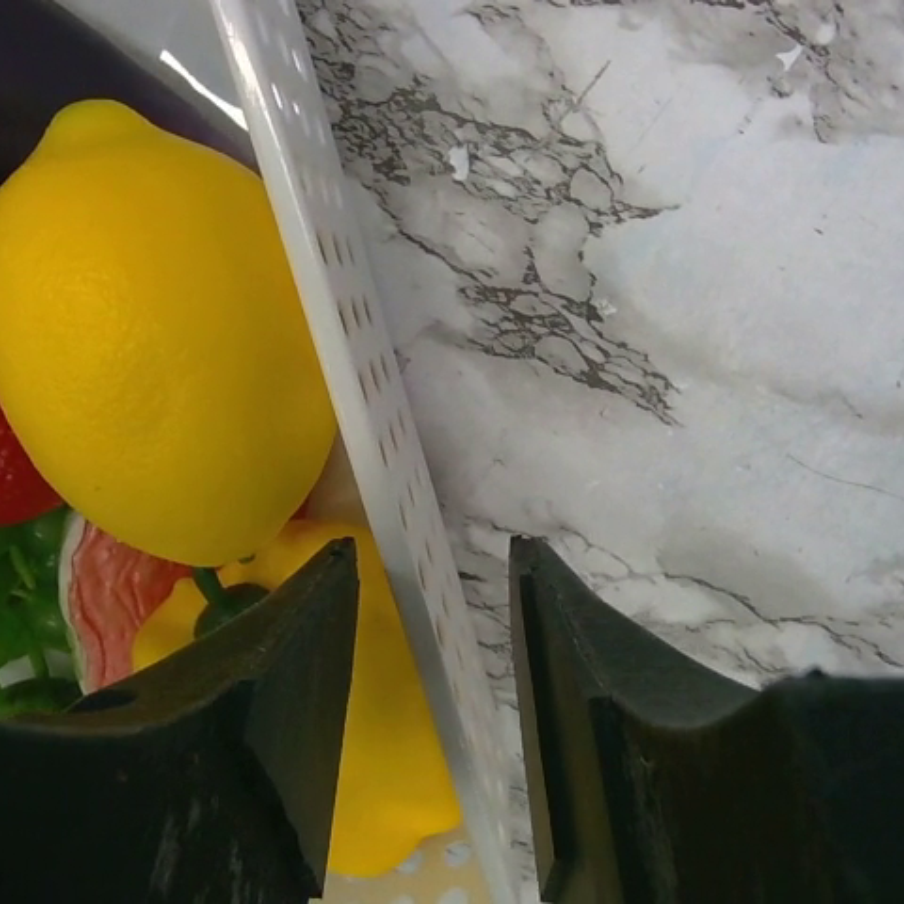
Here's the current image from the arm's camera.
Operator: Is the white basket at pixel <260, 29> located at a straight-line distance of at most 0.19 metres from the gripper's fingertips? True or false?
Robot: true
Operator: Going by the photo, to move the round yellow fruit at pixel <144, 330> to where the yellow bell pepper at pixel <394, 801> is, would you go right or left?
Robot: right
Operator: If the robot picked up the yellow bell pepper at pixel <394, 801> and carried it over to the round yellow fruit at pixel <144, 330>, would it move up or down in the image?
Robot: up
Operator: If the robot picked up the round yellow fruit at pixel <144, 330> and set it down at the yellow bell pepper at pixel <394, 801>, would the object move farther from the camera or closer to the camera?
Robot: farther
